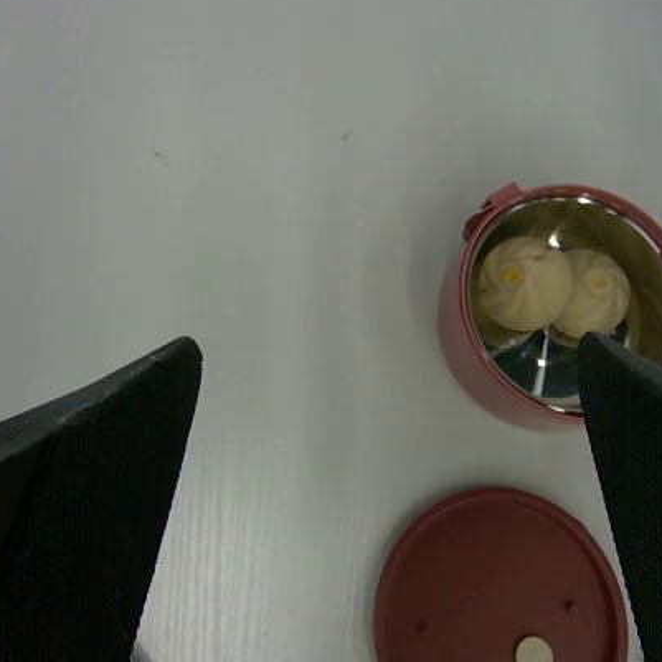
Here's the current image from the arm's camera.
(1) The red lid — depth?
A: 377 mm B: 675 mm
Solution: A
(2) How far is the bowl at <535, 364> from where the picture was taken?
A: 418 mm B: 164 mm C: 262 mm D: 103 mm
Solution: A
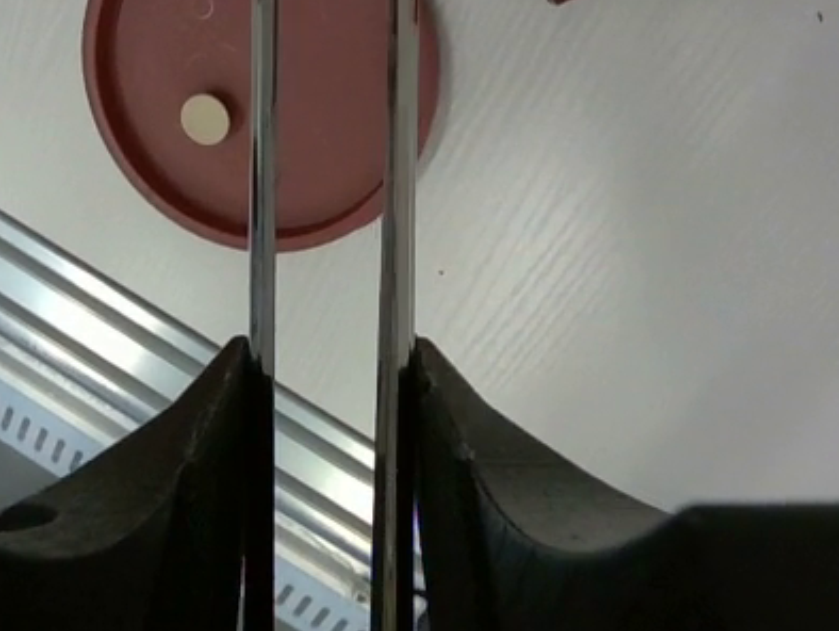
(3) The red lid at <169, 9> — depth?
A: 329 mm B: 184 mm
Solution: A
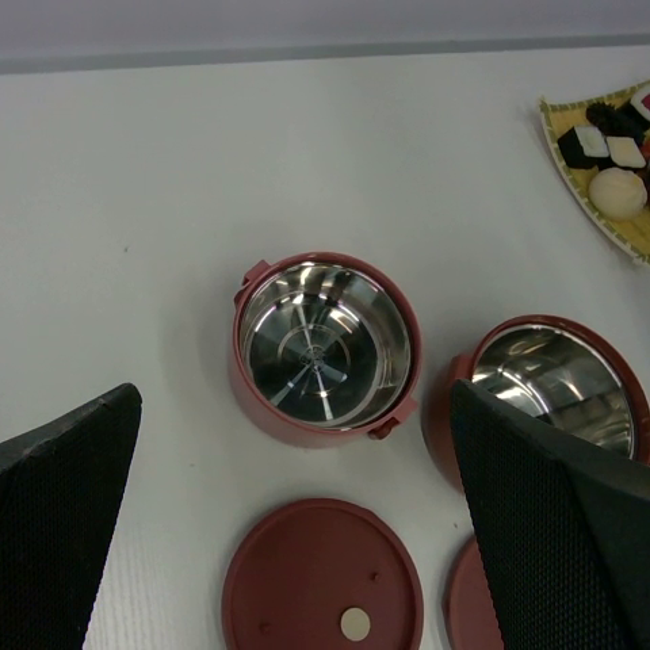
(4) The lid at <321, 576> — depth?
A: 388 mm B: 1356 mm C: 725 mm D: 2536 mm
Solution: A
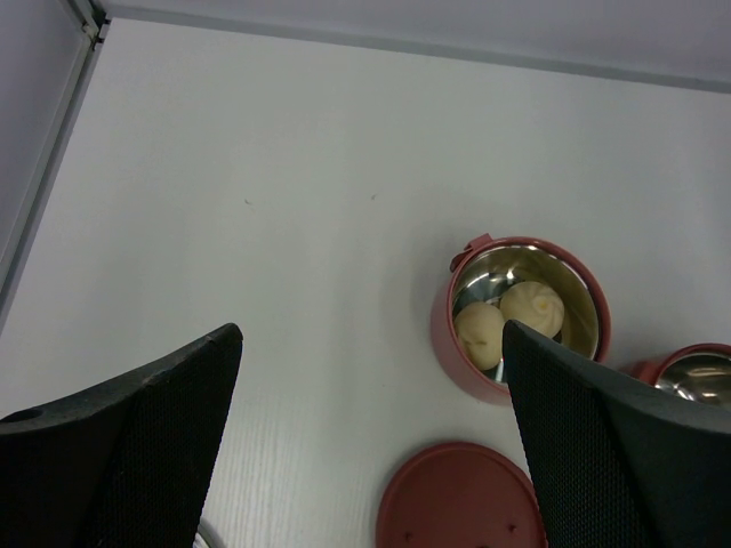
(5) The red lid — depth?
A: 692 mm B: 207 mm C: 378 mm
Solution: C
